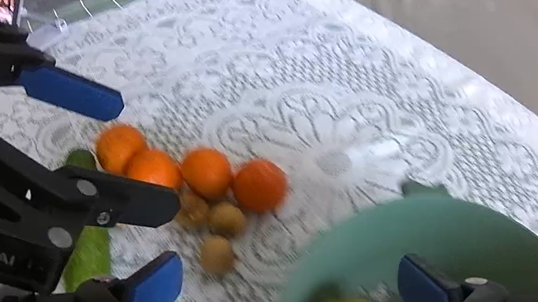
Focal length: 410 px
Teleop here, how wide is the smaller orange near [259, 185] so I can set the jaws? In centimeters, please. Looks like 4.1 cm.
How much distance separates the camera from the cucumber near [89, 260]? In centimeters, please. 24.4 cm, roughly.
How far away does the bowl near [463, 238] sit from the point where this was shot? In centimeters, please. Maybe 24.8 cm.
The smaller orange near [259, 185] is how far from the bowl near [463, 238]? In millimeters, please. Straight line: 153 mm.
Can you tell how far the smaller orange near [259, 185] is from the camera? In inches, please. The depth is 12.0 in.
